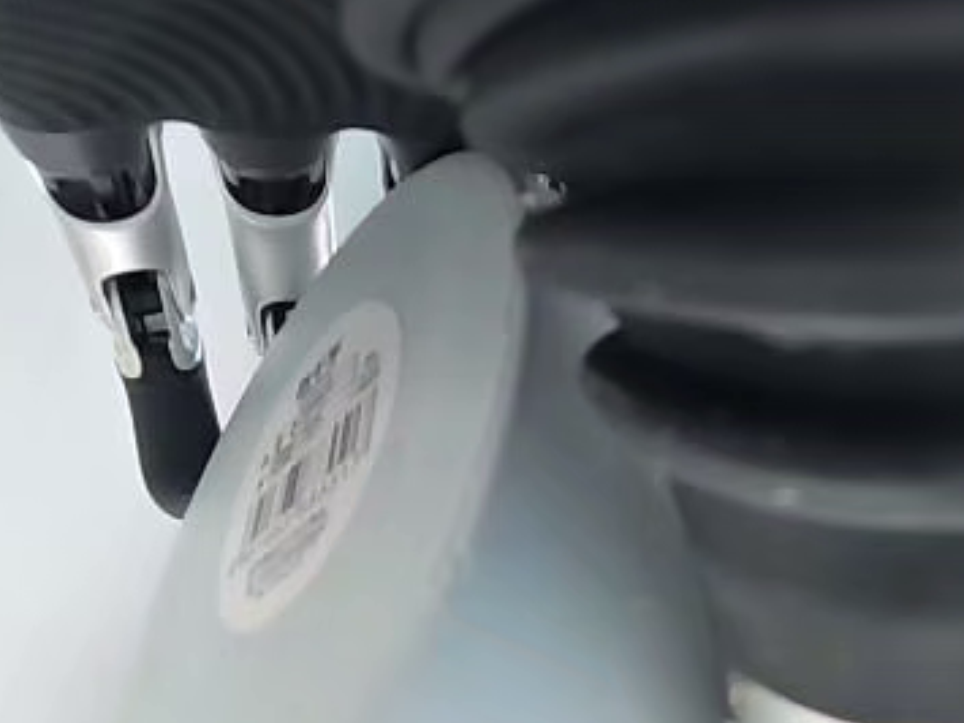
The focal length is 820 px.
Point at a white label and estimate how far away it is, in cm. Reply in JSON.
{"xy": [324, 433], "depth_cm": 10.7}
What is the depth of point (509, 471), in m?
0.07
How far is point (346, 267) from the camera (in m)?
0.12
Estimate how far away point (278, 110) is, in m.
0.08
